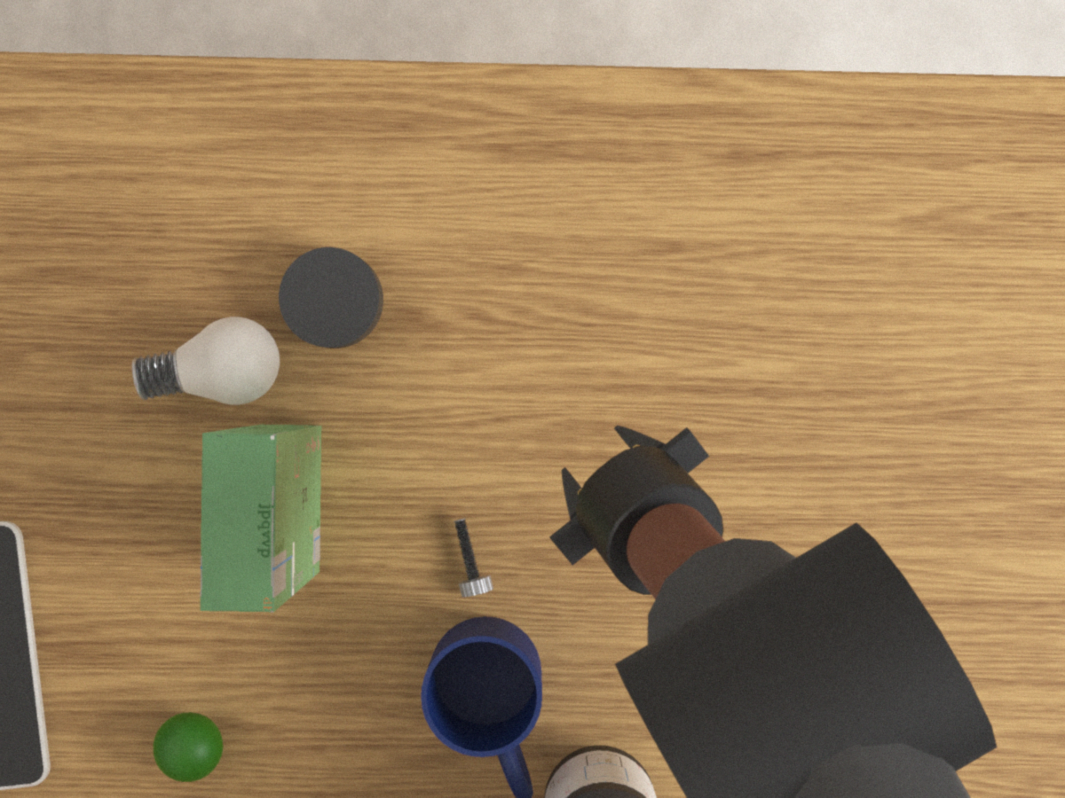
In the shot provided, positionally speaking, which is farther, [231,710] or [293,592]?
[231,710]

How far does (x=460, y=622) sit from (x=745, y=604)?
14.65 inches

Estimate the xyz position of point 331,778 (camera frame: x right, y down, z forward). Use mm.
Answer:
(-119, 224, 963)

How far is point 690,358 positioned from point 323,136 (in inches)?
9.96

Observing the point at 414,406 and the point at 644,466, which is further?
the point at 414,406

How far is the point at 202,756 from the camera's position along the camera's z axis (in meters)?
0.927

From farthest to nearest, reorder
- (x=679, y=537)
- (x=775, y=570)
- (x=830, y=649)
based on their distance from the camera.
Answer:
(x=679, y=537), (x=775, y=570), (x=830, y=649)

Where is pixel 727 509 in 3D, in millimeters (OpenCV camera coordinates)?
(115, 65, 962)

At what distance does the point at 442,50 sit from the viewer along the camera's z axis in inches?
64.25

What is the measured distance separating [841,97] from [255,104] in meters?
0.346

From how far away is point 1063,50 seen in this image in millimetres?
1632

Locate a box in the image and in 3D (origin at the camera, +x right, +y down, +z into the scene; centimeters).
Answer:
(259, 515), at (-13.3, 5.7, 79.1)

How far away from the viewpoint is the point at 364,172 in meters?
0.960

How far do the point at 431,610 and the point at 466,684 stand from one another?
48 mm

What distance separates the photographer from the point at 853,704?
1.900 feet

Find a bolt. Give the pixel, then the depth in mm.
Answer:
(471, 568), 949 mm

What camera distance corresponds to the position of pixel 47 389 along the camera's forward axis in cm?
96.1

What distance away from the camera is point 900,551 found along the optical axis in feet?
3.156

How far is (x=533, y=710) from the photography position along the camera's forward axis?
2.948 feet
